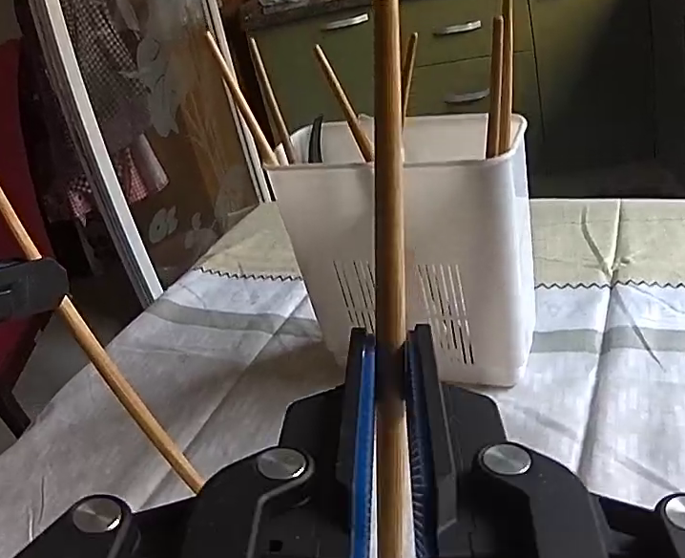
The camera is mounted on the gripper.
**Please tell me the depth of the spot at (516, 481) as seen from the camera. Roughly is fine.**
0.08 m.

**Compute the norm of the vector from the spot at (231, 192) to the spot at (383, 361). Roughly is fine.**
1.49 m.

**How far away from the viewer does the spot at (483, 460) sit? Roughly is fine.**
0.08 m.

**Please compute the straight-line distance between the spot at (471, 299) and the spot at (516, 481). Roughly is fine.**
0.25 m.

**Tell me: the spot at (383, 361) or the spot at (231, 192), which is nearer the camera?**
The spot at (383, 361).

